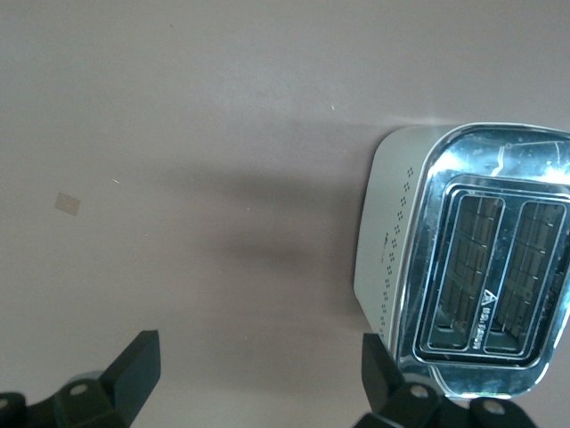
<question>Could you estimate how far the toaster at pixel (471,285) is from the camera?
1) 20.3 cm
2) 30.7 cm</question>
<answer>2)</answer>
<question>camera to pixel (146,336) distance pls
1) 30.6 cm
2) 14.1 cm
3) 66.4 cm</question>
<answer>2)</answer>
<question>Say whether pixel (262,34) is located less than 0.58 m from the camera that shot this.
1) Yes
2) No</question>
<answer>1)</answer>
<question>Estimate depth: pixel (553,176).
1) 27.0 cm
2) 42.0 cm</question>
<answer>1)</answer>
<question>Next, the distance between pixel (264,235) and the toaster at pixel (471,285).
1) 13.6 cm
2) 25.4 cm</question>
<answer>2)</answer>
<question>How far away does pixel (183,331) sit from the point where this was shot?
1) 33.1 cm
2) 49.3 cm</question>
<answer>2)</answer>
